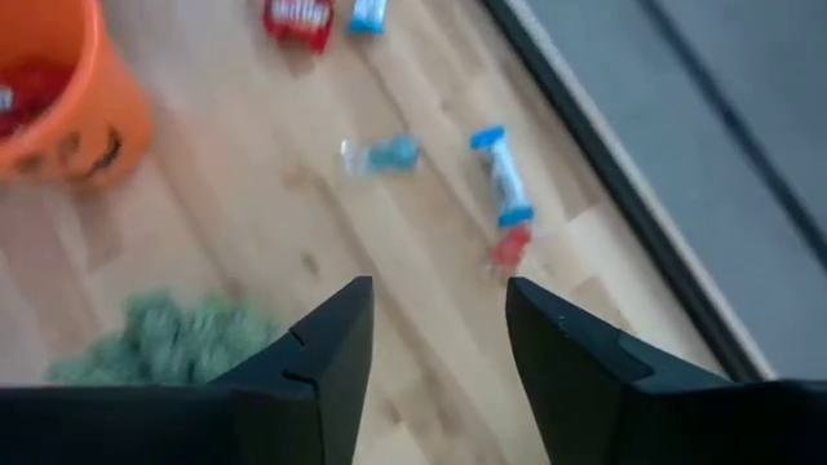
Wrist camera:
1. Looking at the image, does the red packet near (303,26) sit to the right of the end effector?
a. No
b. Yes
a.
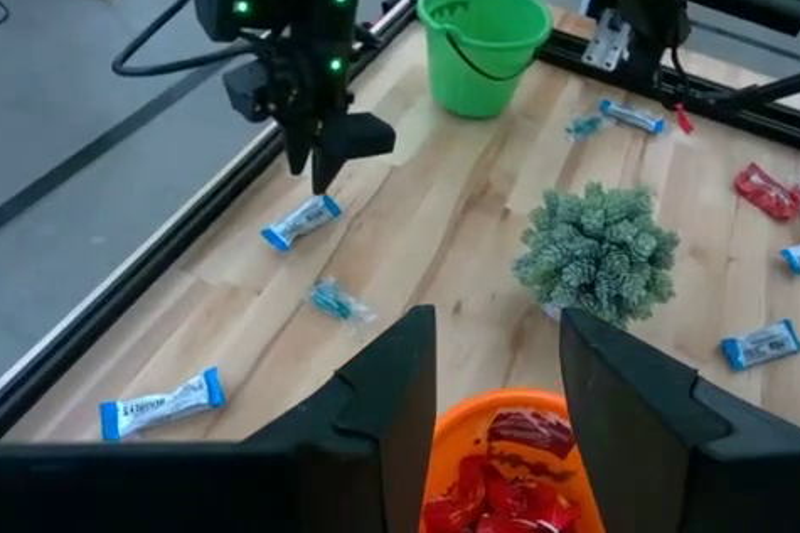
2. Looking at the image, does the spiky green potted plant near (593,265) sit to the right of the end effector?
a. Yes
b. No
a.
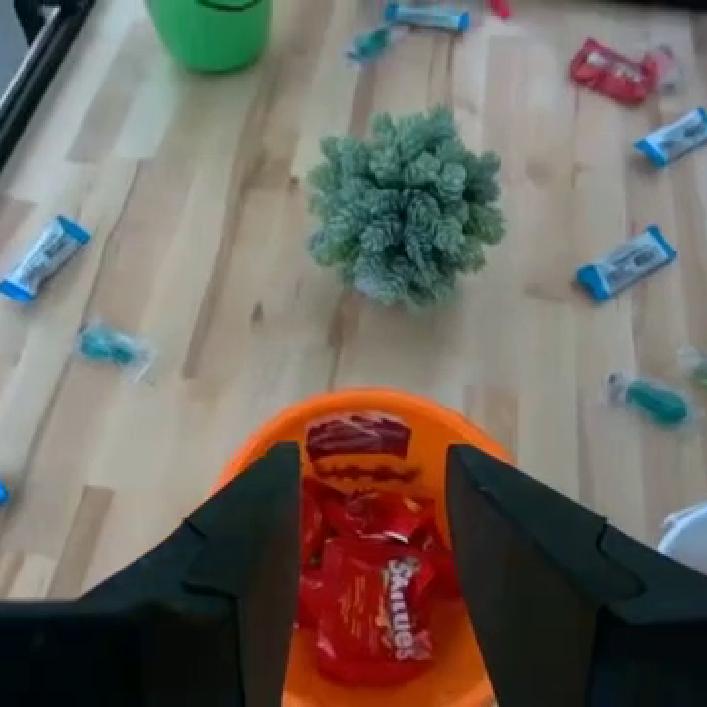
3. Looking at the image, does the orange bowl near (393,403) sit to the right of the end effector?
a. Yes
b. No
a.
